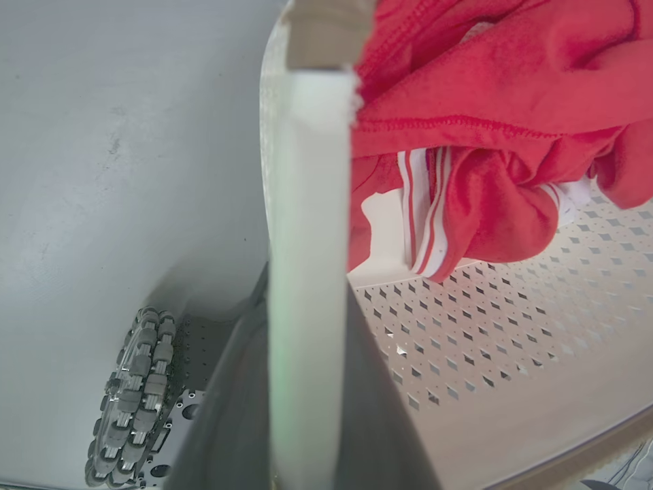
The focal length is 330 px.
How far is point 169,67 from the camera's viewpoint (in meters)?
0.358

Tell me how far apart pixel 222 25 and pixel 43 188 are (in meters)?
0.278

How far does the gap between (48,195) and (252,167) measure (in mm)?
243

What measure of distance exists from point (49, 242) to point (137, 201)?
0.117 meters

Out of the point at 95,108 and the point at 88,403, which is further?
the point at 88,403

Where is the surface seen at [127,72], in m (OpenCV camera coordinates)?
(-0.219, -0.190, 0.346)

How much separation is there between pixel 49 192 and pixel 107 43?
18.3 cm

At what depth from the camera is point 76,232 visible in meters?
0.397

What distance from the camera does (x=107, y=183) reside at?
0.389 m

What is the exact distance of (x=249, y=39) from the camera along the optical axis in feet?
1.216

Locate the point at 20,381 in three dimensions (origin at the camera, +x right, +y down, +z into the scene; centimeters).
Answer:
(-44.6, 20.0, 45.3)

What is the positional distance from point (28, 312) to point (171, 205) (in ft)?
0.789

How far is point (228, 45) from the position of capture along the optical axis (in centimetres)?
36.7

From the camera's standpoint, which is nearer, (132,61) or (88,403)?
(132,61)

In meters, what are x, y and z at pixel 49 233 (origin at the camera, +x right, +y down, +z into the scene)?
(-0.339, -0.013, 0.385)

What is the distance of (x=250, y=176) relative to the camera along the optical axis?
44.8 centimetres

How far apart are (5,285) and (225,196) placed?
0.300m

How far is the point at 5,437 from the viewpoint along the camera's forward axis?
48.2 centimetres

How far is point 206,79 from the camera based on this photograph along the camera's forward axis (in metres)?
0.376

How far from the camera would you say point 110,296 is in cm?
44.9

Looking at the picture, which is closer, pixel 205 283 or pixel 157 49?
pixel 157 49
